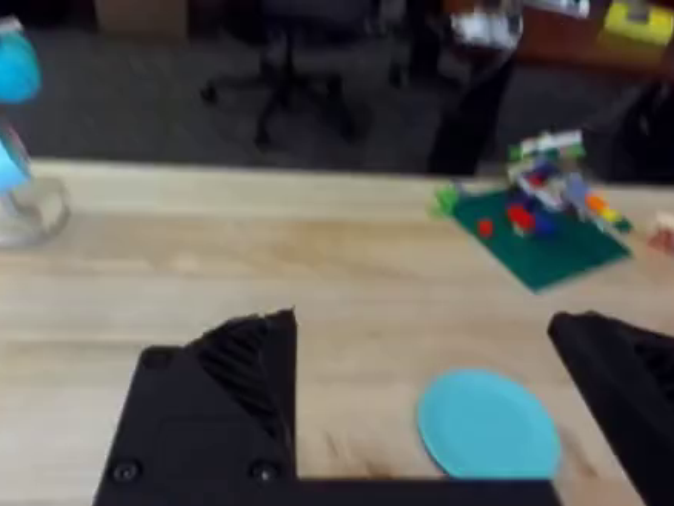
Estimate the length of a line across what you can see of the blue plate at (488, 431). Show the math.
Actual size: about 11.3 cm
Edges: (419, 424), (553, 424)
Size in pixels = 553 - 419 = 134 px
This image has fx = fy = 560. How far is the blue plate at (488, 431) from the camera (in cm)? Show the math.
Distance = focal length * actual size / size in pixels = 560 * 11.3 / 134 = 47.2 cm
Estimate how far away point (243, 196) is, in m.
0.65
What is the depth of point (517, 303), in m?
0.57
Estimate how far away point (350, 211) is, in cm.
64.5
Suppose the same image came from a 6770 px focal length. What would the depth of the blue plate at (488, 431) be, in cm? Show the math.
Distance = focal length * actual size / size in pixels = 6770 * 11.3 / 134 = 570.9 cm
